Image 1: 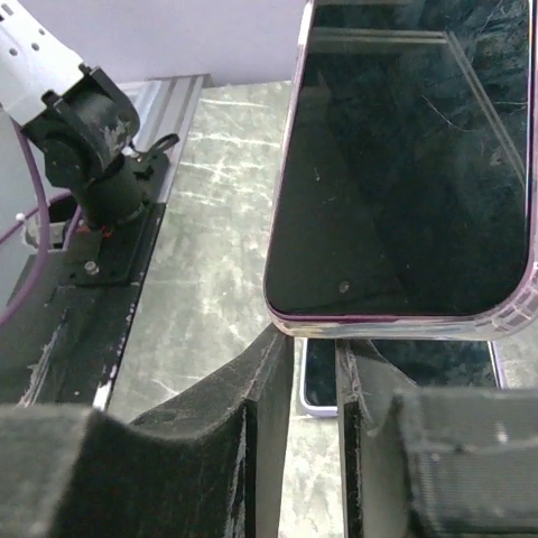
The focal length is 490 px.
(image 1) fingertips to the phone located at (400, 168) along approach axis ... 1.1 centimetres
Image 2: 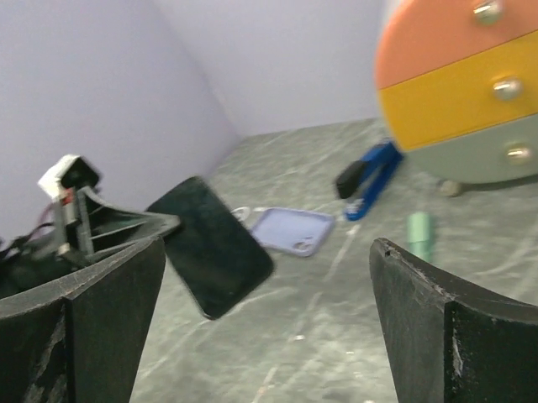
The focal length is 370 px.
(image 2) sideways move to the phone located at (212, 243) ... 5.4 centimetres to the left
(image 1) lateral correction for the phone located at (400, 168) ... 2.1 centimetres to the right
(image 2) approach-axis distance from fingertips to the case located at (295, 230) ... 24.9 centimetres
